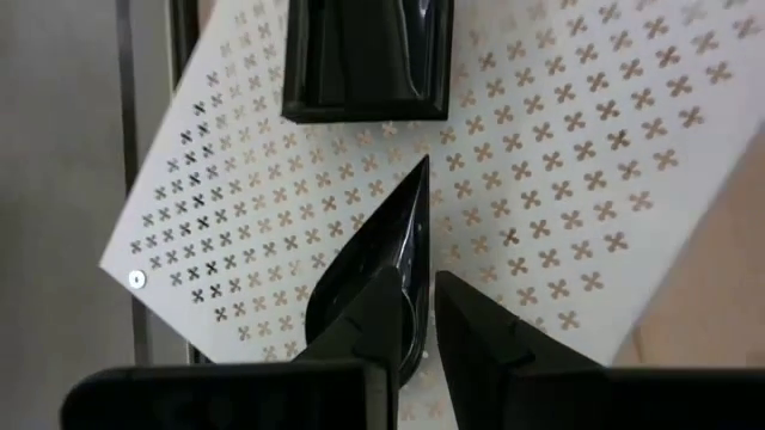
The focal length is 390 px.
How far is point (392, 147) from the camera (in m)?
0.165
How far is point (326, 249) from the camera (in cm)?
17.2
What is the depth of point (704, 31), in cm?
13.0
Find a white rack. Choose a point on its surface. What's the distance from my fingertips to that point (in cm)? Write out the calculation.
Where the fingertips would meet: pixel (421, 286), depth ≈ 11.0 cm
White rack: pixel (574, 155), depth ≈ 14.2 cm
Ahead = object depth - fingertip depth = 14.2 - 11.0 = 3.2 cm
Right of the fingertips ≈ 5.9 cm
Down from the fingertips ≈ -4.2 cm
Distance = √(ahead² + right² + down²) = √(3.2² + 5.9² + (-4.2)²) = 7.9 cm
